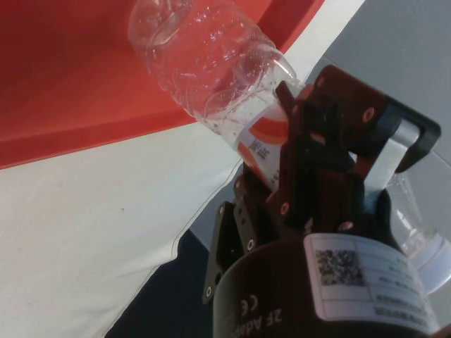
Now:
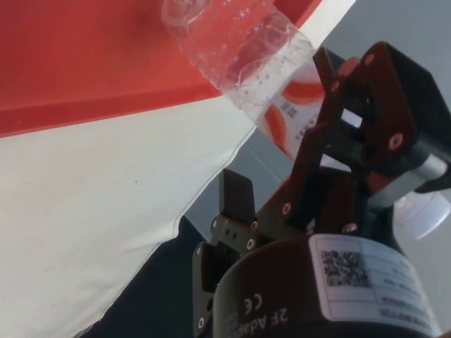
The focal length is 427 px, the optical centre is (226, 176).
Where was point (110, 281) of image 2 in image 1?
[107, 305]
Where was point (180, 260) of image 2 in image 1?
[182, 280]
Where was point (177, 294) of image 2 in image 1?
[179, 316]
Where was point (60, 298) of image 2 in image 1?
[52, 327]
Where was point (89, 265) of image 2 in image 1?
[80, 292]
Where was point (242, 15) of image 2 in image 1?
[213, 38]
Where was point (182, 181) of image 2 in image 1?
[177, 203]
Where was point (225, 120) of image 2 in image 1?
[218, 140]
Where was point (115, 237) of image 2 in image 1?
[107, 264]
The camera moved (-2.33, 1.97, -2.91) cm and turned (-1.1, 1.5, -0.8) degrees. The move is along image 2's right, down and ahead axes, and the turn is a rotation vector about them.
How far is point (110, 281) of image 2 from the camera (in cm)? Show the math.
In image 1: (107, 305)
Lens distortion: small
Corrected for the turn = (107, 305) rotated by (1.1, -1.5, 0.8) degrees = (94, 295)
Parallax in x = 94 - 110 = -16 px
Pixels from centre = 94 - 226 = -132 px
Depth = (focal length * move right - pixels from centre * move ahead) / parallax = (427 * (-2.33) - (-132) * (-2.91)) / (-16) = (-994.91 - 384.12) / (-16) = -1379.03 / (-16) = 86.2 cm
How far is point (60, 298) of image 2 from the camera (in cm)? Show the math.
In image 1: (52, 327)
Lens distortion: small
Corrected for the turn = (52, 327) rotated by (1.1, -1.5, 0.8) degrees = (38, 317)
Parallax in x = 38 - 60 = -22 px
Pixels from centre = 38 - 226 = -188 px
Depth = (focal length * move right - pixels from centre * move ahead) / parallax = (427 * (-2.33) - (-188) * (-2.91)) / (-22) = (-994.91 - 547.08) / (-22) = -1541.99 / (-22) = 70.1 cm
